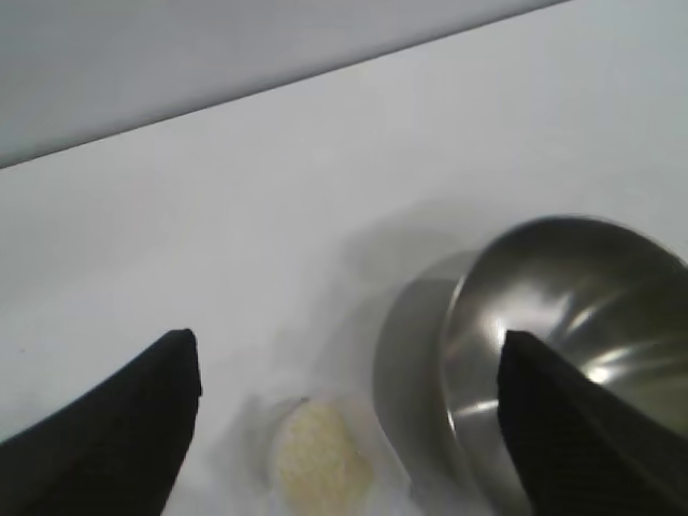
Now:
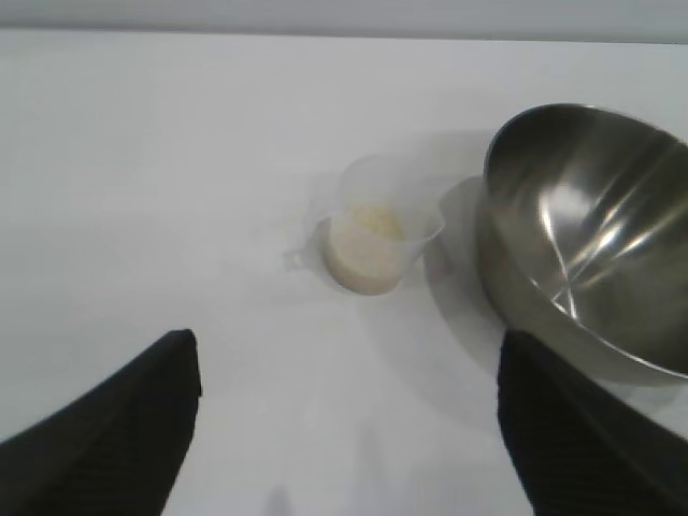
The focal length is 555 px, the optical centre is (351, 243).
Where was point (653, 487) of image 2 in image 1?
on the gripper
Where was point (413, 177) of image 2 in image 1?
[332, 319]
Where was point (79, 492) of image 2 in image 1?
on the gripper
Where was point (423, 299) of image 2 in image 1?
[378, 497]
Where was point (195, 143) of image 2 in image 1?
[47, 388]
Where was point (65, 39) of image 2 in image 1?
out of view
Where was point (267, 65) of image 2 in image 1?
[106, 203]
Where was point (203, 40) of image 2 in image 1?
[4, 193]
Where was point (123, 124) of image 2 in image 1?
out of view
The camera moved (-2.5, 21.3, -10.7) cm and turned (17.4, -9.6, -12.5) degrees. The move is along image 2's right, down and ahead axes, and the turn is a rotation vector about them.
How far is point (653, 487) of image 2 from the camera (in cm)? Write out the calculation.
In image 1: it moves with the camera, so can't triangulate
Estimated depth ≈ 6.7 cm
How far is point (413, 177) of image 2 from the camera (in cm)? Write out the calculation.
In image 1: (332, 319)
Lens distortion: small
Without the rotation = (332, 319) rotated by (-17.4, 9.6, 12.5) degrees = (391, 508)
Shift in y = 508 - 177 = 331 px
Pixels from centre = 508 - 243 = 265 px
Depth = (focal length · move down - pixels from centre · move ahead) / shift = (555 · 21.3 - 265 · (-10.7)) / 331 = (11821.5 - (-2835.5)) / 331 = 14657 / 331 = 44.3 cm
